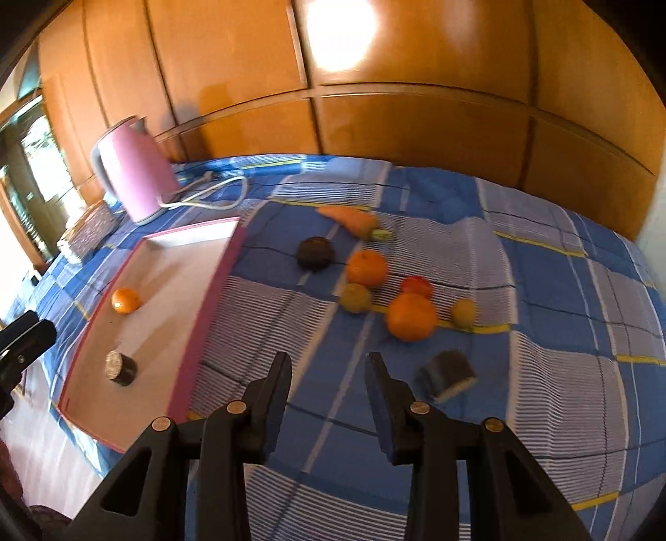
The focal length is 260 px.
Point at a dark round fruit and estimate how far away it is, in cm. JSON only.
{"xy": [315, 252], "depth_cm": 26.5}
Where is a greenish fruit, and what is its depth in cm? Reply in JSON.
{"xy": [356, 297], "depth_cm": 22.0}
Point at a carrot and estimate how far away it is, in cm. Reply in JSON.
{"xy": [349, 219], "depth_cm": 29.8}
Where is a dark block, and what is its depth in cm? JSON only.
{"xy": [448, 375], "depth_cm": 15.0}
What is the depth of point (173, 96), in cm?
40.1
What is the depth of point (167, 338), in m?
0.23
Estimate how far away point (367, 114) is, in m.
0.36
